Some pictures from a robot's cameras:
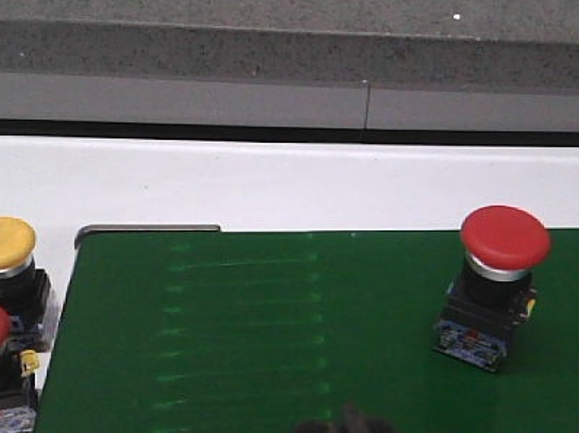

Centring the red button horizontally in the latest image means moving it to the left.
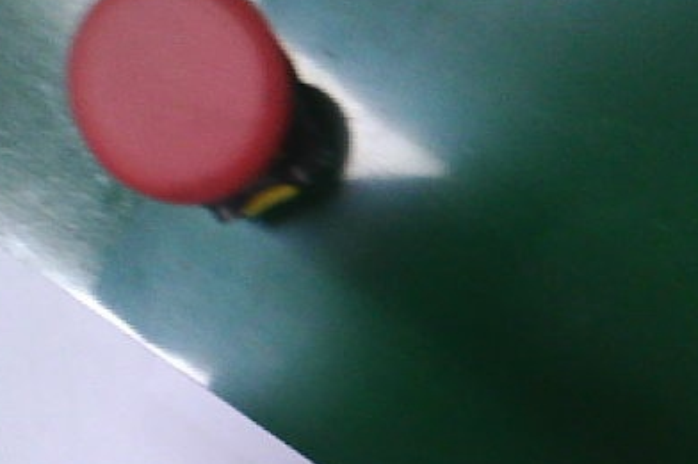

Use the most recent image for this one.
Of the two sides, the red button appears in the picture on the left.
